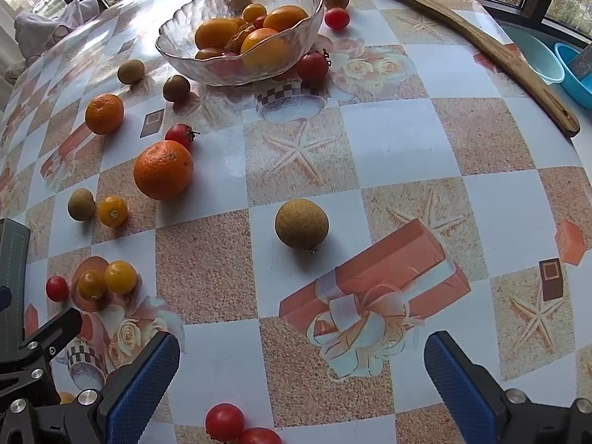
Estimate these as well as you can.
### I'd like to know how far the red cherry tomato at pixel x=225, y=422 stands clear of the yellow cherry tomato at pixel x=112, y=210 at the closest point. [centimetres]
13.2 cm

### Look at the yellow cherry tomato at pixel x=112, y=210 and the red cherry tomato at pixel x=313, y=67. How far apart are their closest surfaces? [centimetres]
14.7 cm

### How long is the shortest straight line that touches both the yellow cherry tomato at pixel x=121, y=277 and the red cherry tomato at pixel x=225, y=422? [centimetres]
8.7 cm

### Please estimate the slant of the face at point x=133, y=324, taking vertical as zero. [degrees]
90°

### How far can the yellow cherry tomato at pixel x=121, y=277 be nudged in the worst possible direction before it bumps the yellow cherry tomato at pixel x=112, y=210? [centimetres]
2.9 cm

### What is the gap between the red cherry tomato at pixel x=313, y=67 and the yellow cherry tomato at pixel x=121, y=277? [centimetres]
16.7 cm

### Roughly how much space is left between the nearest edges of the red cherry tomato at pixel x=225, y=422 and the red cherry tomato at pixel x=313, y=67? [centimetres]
20.6 cm

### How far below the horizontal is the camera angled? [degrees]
70°

